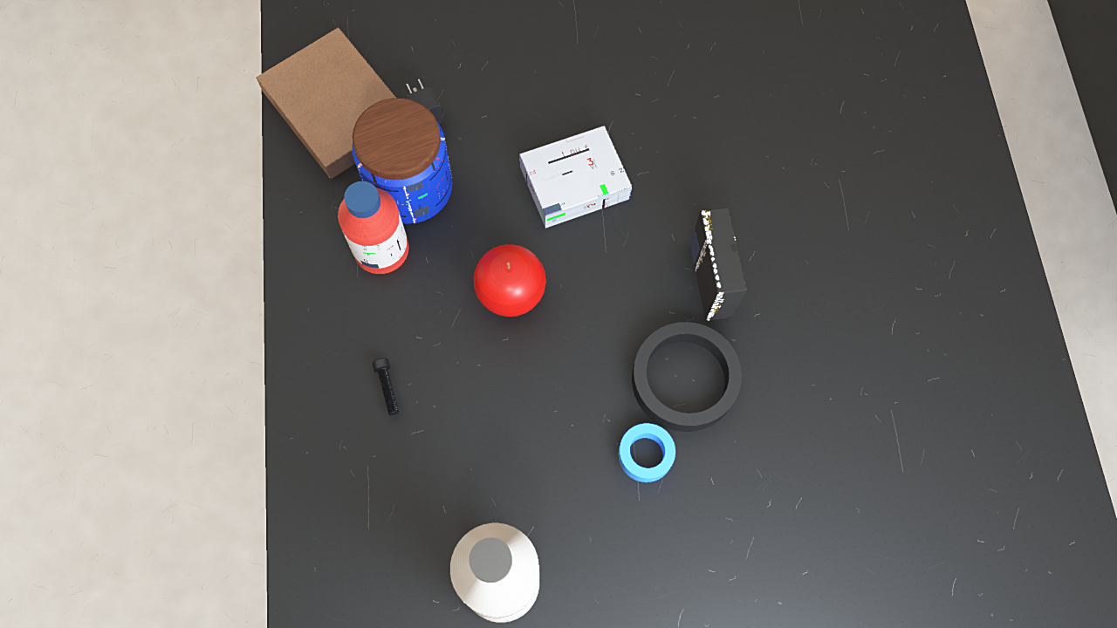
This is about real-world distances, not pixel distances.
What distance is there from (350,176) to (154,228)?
97.8cm

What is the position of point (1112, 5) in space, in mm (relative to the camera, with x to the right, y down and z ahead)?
(1003, -559, 1822)

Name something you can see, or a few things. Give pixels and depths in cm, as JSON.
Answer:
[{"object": "box", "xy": [717, 264], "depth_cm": 90.5}]

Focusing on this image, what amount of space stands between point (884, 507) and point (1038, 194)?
1.22 meters

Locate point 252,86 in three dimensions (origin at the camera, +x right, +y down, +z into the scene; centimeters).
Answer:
(-59.0, -43.8, 193.9)

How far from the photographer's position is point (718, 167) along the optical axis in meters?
1.02

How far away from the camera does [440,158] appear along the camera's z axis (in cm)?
92.3

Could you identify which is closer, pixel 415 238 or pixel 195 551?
pixel 415 238

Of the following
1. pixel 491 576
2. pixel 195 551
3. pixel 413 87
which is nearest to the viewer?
pixel 491 576

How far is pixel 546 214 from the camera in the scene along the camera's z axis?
96.8 centimetres

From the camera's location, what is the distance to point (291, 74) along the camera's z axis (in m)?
1.02

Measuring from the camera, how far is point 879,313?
97.0 cm

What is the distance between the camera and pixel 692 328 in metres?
0.94

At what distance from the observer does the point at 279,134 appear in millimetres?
1026

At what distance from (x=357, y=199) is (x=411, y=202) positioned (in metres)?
0.08

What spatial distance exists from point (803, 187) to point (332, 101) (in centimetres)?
48.1

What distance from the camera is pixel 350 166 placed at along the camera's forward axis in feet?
3.33

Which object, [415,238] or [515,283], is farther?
[415,238]
